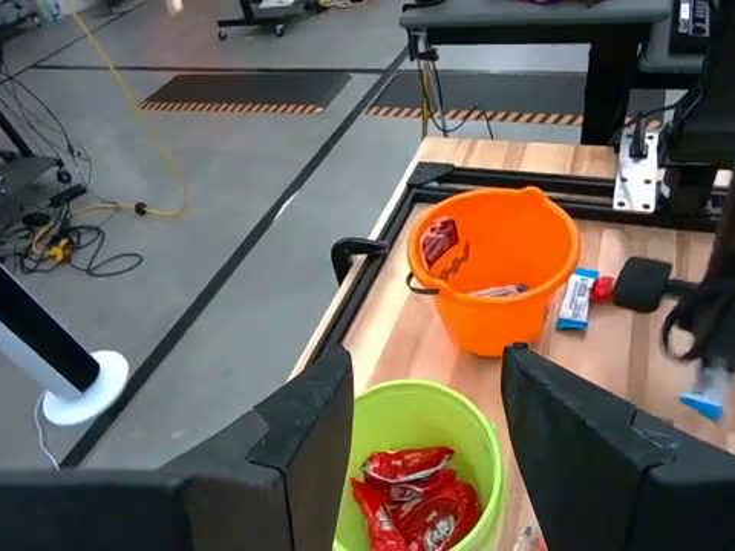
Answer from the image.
Query: How far does the camera sit from the lime green bucket located at [418, 410] (metres)? Roughly is fine. Number only.
Result: 0.4
Query: Need depth of the orange bucket located at [493, 276] from the camera. Answer in metres. Roughly is fine. Number only.
Result: 0.6
Query: How far away does the spot at [202, 277] sit from the point where this was shot (metres)? Roughly is fine. Number only.
Result: 2.1
Query: What's the camera's distance to the spot at [694, 123] (metres)? Roughly is fine. Number only.
Result: 0.5
Query: In this picture, how far from the camera is the spot at [371, 48] (metres)? Roughly is fine. Number only.
Result: 3.5
Query: What's the distance from my viewpoint to the spot at [210, 94] (metres)? Roughly is fine. Number only.
Result: 3.5
